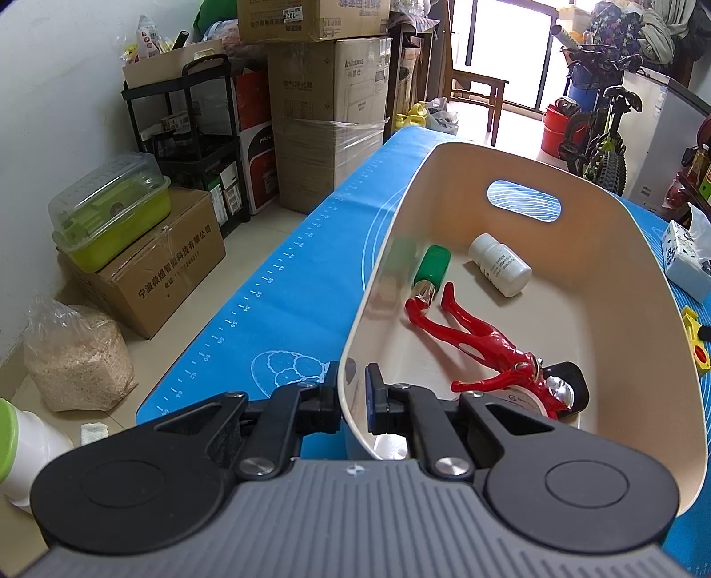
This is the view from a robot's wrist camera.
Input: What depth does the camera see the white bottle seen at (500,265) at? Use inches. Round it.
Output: about 11 in
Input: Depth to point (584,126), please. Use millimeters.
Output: about 1220 mm
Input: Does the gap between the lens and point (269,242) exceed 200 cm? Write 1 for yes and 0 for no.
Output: 0
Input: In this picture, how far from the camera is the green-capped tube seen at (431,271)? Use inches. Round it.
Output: about 11 in
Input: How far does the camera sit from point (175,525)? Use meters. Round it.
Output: about 0.04 m
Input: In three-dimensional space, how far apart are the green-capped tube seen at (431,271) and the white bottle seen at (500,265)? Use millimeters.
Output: about 67 mm
